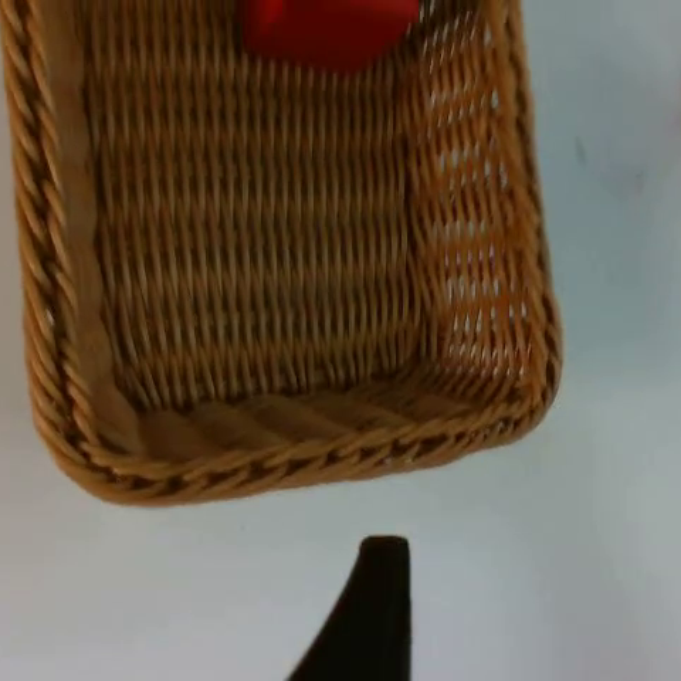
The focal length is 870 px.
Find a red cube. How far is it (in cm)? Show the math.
Location: (339, 36)
Endpoints: (244, 36), (400, 36)
Apparent size = 400 - 244 = 156 px
Physical size ~ 6.3 cm
Distance = focal length * physical size / apparent size = 870 * 6.3 / 156 = 35.1 cm
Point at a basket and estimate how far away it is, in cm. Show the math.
Location: (285, 266)
Endpoints: (21, 257), (541, 214)
Apparent size = sqrt((541 - 21)**2 + (257 - 214)**2) = 522 px
Physical size ~ 19.5 cm
Distance = focal length * physical size / apparent size = 870 * 19.5 / 522 = 32.5 cm
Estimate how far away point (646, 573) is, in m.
0.422
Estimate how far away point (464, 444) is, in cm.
32.8
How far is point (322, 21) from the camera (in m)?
0.335
